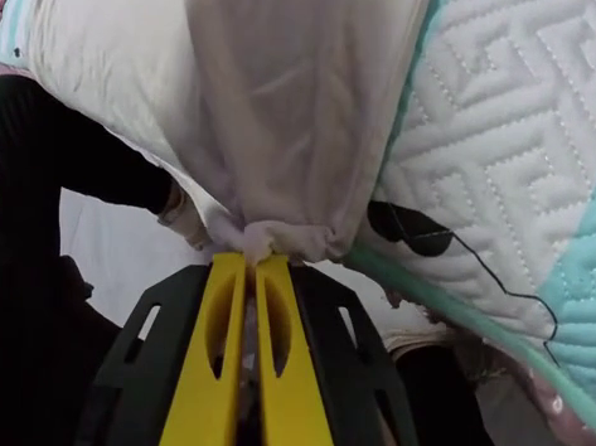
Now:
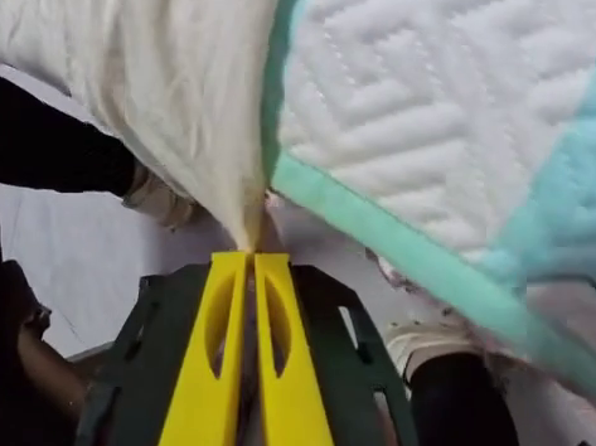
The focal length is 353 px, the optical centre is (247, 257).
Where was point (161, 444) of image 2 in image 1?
on the gripper
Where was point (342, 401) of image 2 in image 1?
on the gripper
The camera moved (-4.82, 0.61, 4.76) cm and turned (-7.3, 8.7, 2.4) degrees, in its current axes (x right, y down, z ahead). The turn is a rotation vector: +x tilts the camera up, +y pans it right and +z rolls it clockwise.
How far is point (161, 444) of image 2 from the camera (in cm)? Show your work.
In image 1: it moves with the camera, so can't triangulate
Estimated depth ≈ 6.1 cm
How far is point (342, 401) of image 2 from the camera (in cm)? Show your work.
In image 1: it moves with the camera, so can't triangulate
Estimated depth ≈ 7.0 cm
